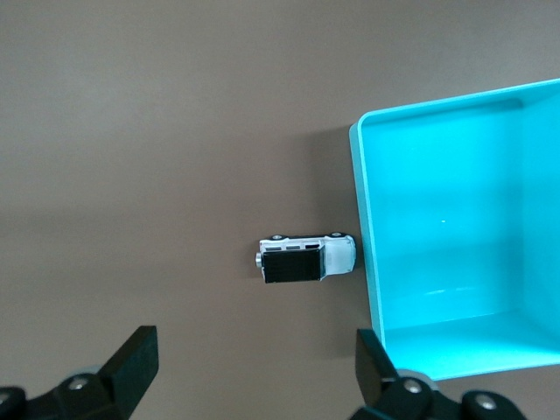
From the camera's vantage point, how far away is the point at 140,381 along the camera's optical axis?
5.22 inches

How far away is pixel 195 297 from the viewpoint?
1.587ft

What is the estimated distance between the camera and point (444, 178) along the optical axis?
44.5 centimetres

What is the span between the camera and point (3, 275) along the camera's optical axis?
0.48 m

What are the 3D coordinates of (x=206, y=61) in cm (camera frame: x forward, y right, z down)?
(41.4, -9.2, -18.4)

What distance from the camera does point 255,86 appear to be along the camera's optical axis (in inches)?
16.56

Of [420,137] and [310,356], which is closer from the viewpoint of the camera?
[420,137]

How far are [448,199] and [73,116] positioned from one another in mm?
500

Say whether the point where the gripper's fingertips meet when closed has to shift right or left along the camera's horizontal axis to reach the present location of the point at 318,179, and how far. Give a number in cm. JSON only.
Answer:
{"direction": "right", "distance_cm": 5.9}

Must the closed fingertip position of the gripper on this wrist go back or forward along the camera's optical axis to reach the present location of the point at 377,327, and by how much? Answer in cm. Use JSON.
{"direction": "forward", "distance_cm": 26.3}

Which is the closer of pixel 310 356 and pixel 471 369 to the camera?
pixel 471 369

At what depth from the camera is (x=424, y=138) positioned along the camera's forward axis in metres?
0.43

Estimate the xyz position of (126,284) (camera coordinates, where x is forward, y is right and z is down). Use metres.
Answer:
(0.479, -0.221, 0.104)

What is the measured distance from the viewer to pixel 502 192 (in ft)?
1.47

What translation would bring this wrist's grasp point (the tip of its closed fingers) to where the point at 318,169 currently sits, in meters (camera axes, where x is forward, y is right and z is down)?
(0.280, 0.059, -0.115)

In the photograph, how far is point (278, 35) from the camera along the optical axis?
16.05 inches

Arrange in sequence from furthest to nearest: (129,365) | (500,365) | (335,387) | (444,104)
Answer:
(335,387), (500,365), (444,104), (129,365)

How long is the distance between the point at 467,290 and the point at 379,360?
17.08 inches

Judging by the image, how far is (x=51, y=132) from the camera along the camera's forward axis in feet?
1.42

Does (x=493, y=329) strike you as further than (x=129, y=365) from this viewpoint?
Yes

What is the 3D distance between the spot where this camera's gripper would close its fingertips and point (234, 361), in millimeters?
386

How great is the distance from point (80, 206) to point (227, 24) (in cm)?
30.4

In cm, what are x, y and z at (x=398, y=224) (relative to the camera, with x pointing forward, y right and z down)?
(46.0, 15.8, 1.8)

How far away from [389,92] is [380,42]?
0.06 m

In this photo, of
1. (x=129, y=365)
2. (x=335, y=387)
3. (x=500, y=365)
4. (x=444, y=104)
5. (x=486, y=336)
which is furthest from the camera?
(x=335, y=387)

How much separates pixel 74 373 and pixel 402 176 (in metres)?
0.56

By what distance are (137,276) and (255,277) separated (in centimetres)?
16.6
